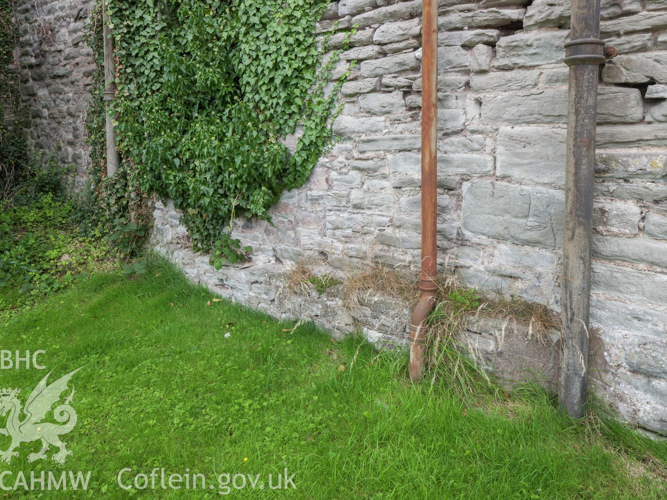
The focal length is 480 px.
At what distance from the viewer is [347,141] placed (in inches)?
153

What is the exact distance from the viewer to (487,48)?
3044mm

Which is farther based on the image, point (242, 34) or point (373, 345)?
point (242, 34)

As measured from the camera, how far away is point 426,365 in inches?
124

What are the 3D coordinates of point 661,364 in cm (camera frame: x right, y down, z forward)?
(173, 60, 248)

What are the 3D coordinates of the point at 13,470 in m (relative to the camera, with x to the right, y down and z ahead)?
(-1.74, 1.20, 2.69)

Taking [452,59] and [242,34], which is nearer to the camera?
[452,59]

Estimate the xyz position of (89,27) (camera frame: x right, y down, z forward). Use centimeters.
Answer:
(-297, -271, 599)

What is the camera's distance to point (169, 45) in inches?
194

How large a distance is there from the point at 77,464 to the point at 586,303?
2.93m

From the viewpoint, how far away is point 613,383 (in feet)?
8.68

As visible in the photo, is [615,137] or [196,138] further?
[196,138]

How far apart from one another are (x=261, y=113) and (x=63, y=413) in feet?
9.19

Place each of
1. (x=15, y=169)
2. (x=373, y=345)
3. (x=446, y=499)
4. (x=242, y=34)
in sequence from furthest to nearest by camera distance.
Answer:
1. (x=15, y=169)
2. (x=242, y=34)
3. (x=373, y=345)
4. (x=446, y=499)

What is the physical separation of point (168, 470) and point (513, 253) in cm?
239

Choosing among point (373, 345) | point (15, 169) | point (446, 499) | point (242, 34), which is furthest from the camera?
point (15, 169)

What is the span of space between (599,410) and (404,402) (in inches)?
43.0

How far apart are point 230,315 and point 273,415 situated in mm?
1649

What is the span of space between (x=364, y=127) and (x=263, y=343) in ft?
6.15

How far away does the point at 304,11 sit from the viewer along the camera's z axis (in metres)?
3.93

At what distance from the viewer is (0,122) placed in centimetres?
782

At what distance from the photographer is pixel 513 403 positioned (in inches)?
112

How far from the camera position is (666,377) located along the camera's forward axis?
2483 mm
